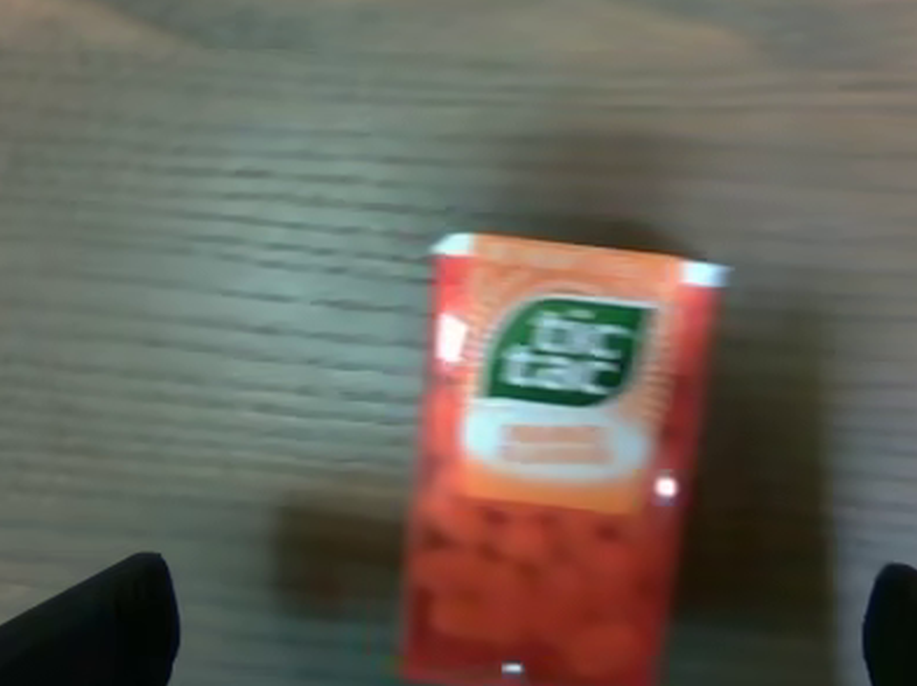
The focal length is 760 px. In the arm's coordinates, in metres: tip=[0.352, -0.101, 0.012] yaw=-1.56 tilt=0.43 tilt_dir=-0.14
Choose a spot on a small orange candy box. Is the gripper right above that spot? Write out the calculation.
Small orange candy box: pixel (570, 320)
Where the gripper would land: (505, 599)
Offset right in the image ≈ 0.008 m
Offset up in the image ≈ 0.037 m
Image right, in the arm's axes = (cos(yaw), sin(yaw)) = (cos(-1.56), sin(-1.56)) = (0.011, -1.000)
Image up, in the arm's axes = (-sin(yaw), cos(yaw)) = (1.000, 0.011)
Move = offset right × image right + offset up × image up = 0.008 × (0.011, -1.000) + 0.037 × (1.000, 0.011) = (0.037, -0.008) m
Target = tip + move = (0.352, -0.101) + (0.037, -0.008) = (0.389, -0.109) m
Distance to move = √(0.037² + (-0.008)²) = 0.038 m
Lined up (within 0.02 m)? 0.038 ≥ 0.02, so no
